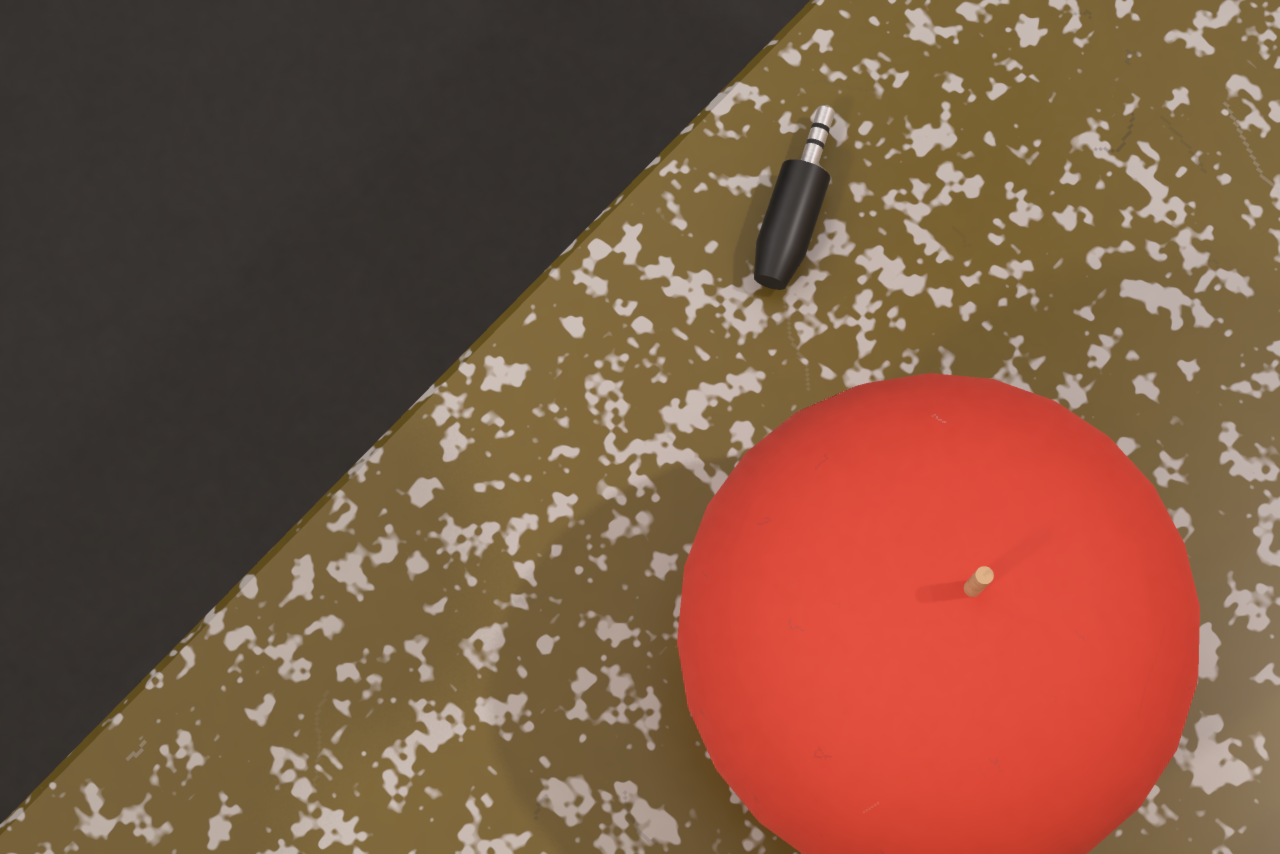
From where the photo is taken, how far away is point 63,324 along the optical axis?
4.326ft

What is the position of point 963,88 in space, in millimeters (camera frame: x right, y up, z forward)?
(64, 67, 372)

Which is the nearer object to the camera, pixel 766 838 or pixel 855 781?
pixel 855 781

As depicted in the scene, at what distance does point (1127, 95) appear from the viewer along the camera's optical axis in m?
0.372

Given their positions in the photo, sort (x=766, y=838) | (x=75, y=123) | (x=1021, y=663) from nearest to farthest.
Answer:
(x=1021, y=663) < (x=766, y=838) < (x=75, y=123)

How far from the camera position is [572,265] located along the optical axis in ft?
1.191

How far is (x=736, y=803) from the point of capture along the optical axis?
33.6 centimetres

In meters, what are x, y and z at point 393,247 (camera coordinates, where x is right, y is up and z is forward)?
(-0.175, 0.127, 1.332)

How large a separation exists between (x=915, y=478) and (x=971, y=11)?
5.44 inches

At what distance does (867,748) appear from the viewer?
270 millimetres

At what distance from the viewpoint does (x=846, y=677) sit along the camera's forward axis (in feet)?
0.885

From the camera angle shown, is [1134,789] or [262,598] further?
[262,598]

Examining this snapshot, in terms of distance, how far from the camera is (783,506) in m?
0.282

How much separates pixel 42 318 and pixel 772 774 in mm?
1134

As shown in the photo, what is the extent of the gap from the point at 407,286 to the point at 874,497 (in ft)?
3.520

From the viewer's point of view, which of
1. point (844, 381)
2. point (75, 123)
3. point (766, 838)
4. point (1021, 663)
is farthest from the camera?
point (75, 123)

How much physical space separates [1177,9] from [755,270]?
103 mm

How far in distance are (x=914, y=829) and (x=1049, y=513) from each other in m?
0.050

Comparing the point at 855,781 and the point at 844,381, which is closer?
the point at 855,781

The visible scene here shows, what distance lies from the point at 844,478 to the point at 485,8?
1.154m

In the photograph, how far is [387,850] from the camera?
335 mm

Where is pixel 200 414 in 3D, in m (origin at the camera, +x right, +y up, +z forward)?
(-0.304, 0.009, 1.301)

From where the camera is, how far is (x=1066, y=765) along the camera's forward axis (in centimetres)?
27.0
